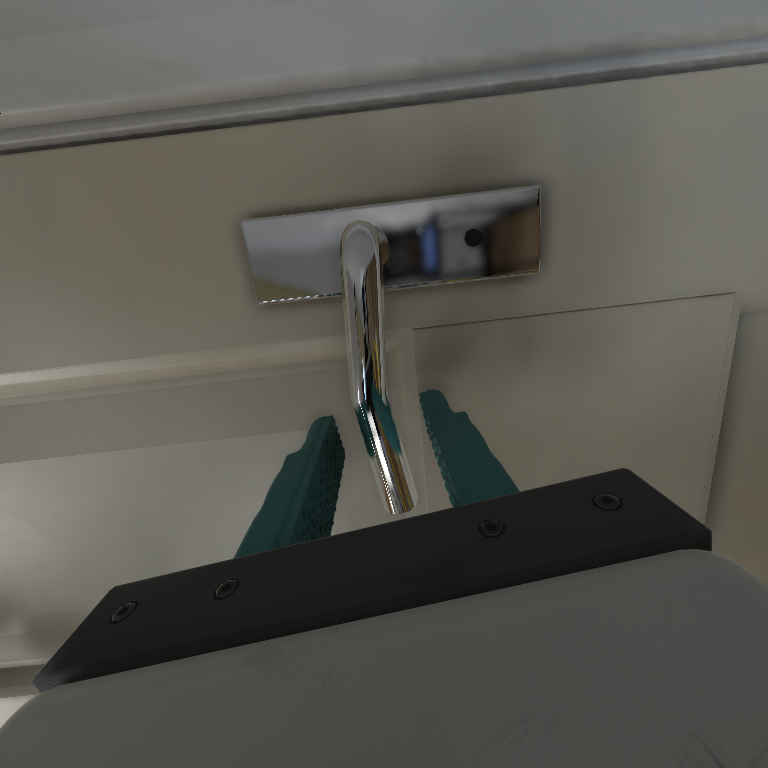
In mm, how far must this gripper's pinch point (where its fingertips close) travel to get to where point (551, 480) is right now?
122

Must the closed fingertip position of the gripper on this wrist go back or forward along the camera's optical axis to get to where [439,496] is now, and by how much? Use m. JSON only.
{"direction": "forward", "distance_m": 0.042}

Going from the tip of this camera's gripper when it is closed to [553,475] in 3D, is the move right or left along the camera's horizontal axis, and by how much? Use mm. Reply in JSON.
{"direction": "right", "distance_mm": 108}

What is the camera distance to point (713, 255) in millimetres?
189

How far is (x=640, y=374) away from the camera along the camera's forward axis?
207mm

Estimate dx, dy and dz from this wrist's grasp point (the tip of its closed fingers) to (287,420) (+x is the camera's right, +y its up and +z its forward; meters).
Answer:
(-0.057, -0.001, 0.032)

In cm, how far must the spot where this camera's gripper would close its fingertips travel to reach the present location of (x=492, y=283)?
9.6

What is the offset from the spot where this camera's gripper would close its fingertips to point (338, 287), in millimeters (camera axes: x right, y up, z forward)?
(-22, 71, 0)

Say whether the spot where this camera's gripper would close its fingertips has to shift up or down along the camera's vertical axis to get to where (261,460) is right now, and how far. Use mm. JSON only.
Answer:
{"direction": "down", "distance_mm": 27}

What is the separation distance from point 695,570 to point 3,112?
0.27m

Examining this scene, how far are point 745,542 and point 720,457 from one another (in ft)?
0.23

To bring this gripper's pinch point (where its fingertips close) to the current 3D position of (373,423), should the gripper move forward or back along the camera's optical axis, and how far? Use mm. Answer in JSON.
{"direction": "back", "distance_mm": 42}

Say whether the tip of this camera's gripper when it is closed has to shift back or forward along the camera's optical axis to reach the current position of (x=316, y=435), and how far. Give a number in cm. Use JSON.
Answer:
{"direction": "back", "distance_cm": 2.5}

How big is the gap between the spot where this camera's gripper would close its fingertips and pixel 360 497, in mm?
74

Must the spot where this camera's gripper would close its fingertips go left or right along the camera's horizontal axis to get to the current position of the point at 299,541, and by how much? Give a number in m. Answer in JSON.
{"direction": "left", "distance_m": 0.022}

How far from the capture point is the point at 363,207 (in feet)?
0.57

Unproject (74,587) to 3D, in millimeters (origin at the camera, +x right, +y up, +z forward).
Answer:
(-213, -140, 245)

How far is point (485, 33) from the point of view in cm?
14.9

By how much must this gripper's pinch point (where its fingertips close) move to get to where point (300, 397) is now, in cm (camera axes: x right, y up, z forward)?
(-4.9, 1.3, 3.1)

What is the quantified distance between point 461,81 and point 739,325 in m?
0.21
